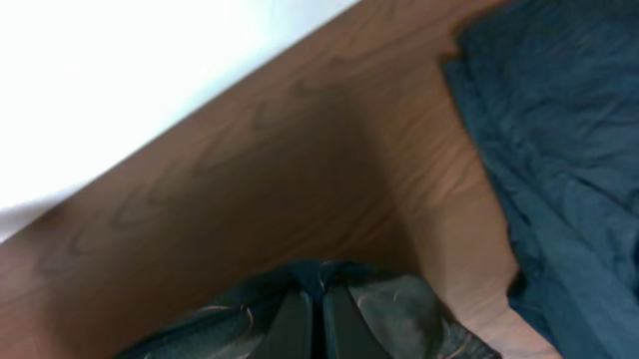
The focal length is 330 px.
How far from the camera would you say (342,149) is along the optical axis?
0.50 m

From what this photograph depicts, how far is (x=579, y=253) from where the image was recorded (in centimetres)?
37.0

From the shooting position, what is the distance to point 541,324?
38.7 cm

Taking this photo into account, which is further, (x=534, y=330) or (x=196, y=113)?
(x=196, y=113)

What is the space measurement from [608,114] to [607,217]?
0.12 meters

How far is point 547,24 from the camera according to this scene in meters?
0.41

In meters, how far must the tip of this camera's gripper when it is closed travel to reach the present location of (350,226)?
0.39

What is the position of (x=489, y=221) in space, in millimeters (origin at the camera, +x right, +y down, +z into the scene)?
(230, 58, 428)

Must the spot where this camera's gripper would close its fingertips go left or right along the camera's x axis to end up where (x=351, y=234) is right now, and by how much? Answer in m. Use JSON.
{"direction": "right", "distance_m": 0.052}

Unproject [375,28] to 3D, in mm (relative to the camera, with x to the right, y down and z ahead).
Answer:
(95, -240, 518)

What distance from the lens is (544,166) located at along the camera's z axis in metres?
0.39

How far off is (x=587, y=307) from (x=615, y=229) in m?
0.09

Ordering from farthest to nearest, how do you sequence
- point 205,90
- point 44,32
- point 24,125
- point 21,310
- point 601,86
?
point 21,310 > point 205,90 > point 24,125 > point 601,86 > point 44,32

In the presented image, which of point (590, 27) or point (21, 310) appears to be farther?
point (21, 310)

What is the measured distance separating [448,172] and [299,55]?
310mm

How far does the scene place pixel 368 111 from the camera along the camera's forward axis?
0.50 metres

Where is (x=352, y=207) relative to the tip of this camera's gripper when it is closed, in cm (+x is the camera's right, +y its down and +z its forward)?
(5.4, 1.0, 38.9)

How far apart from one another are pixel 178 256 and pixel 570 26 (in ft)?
2.17

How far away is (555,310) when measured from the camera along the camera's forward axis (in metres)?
0.38

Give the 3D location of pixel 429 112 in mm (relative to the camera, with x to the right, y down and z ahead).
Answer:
(166, -96, 473)

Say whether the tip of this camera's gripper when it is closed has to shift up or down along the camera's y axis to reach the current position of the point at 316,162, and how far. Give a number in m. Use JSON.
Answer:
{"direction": "up", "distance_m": 0.060}

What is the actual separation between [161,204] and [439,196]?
0.47 metres

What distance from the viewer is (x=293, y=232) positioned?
0.50m

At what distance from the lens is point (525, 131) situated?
15.78 inches

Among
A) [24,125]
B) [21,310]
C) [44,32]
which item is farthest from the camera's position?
[21,310]

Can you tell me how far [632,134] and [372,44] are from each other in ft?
1.15

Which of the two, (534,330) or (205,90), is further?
(205,90)
